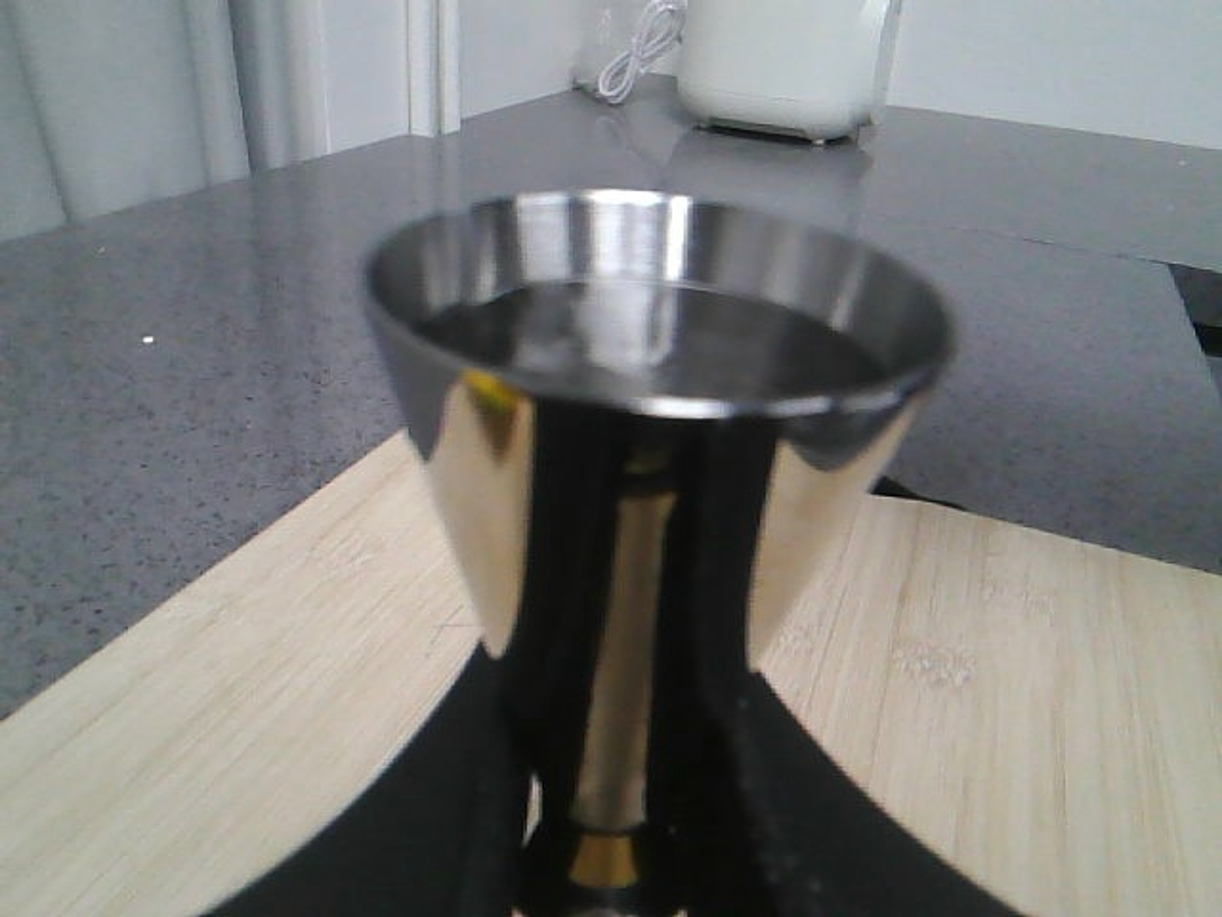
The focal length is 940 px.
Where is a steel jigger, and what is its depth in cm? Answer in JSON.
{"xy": [722, 352], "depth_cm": 10.2}
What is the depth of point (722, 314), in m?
0.105
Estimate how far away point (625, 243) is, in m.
0.105
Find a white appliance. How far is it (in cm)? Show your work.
Pixel: (799, 67)
Endpoints: (678, 70), (888, 70)
Span in the image = 888 - 678 = 210 px
Real span ≈ 20.7 cm
Distance from the camera = focal length · real span / span in the image = 940 · 20.7 / 210 = 92.7 cm
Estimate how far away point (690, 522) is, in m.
0.064
